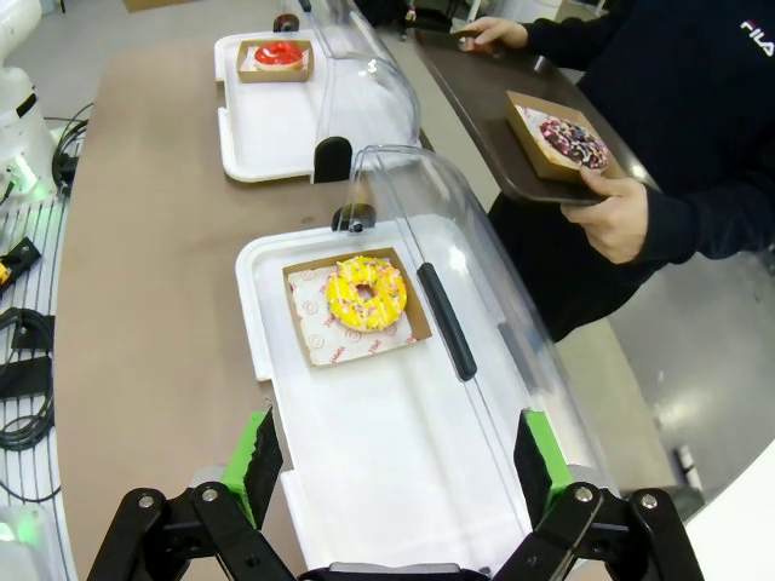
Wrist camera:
<question>Tell me the width of the yellow donut in the real world. Answer in cm. Round it. Tell me briefly.</question>
<answer>For the yellow donut, the width is 9 cm.</answer>
<question>Can you tell how far the yellow donut is from the camera, in cm? Round it. Tell me briefly.</question>
<answer>Measured from the camera, the yellow donut is 49 cm away.</answer>
